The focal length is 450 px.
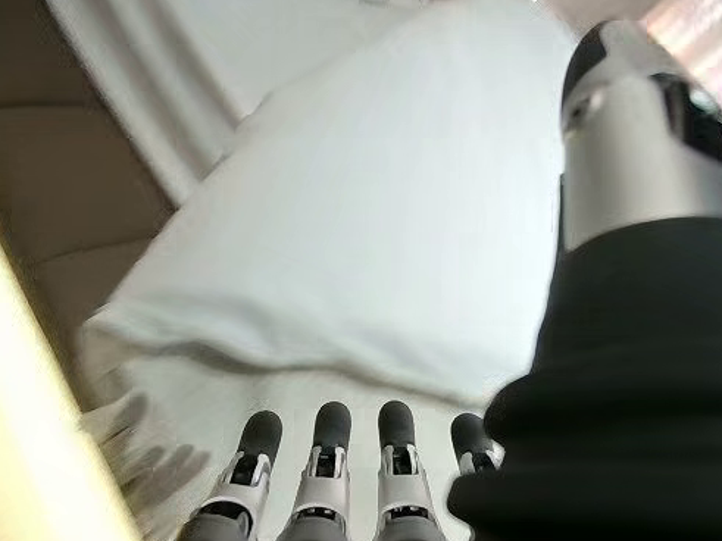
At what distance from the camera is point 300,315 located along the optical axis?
361 mm

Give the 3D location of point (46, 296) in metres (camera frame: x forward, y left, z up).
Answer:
(0.438, 0.308, -0.026)

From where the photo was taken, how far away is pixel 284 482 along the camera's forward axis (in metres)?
0.36

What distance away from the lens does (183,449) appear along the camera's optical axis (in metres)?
0.36

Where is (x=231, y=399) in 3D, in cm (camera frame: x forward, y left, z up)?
(38.0, 11.2, -11.2)

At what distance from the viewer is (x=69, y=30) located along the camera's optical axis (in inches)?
24.49

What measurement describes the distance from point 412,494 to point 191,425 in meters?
0.31

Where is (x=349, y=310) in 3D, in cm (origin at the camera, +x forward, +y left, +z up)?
(37.1, 1.0, -3.4)

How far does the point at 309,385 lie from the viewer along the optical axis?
1.276 feet

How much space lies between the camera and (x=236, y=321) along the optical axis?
0.36 m

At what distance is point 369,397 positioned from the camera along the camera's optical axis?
39.1cm

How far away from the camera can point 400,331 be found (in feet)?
1.23

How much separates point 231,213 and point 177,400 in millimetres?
166

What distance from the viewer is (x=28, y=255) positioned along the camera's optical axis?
17.85 inches
